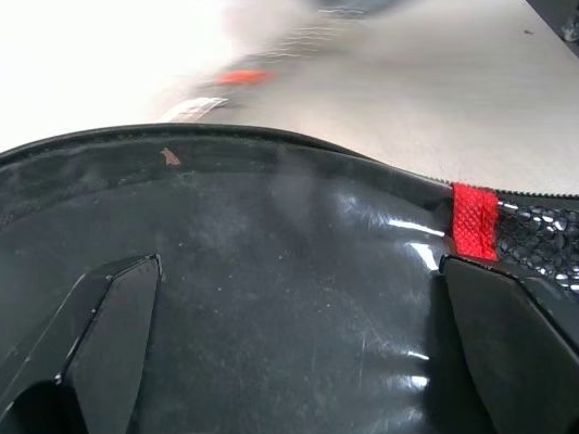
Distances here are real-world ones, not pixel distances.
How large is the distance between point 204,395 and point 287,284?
0.107ft

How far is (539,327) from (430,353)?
0.033m

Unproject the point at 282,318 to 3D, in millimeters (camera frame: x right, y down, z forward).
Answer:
(-2, 24, 101)

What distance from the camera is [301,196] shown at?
0.394 ft

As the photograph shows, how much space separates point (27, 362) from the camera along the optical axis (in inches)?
2.28

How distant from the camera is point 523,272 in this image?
0.082m

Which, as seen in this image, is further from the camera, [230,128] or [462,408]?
[230,128]

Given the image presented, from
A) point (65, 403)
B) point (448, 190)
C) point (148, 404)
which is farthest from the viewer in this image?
point (448, 190)

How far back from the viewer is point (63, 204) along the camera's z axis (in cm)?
12.0

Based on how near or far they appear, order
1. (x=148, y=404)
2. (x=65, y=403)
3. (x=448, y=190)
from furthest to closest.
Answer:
(x=448, y=190) > (x=148, y=404) > (x=65, y=403)

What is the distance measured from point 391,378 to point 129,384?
5.6 centimetres

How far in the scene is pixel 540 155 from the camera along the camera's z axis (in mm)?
152

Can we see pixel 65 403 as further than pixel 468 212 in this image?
No

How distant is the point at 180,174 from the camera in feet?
0.411

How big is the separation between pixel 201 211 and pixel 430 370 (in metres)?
0.071

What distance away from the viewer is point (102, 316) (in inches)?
2.65

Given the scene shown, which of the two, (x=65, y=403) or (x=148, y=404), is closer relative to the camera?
(x=65, y=403)

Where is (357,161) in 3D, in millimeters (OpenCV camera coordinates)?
(19, -15, 121)

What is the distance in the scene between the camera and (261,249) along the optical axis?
112 mm

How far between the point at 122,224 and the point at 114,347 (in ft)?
0.172

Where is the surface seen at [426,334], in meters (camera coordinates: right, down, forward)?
(0.032, 0.028, 0.101)

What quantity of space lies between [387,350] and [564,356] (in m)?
0.040

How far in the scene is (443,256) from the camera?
0.110 m
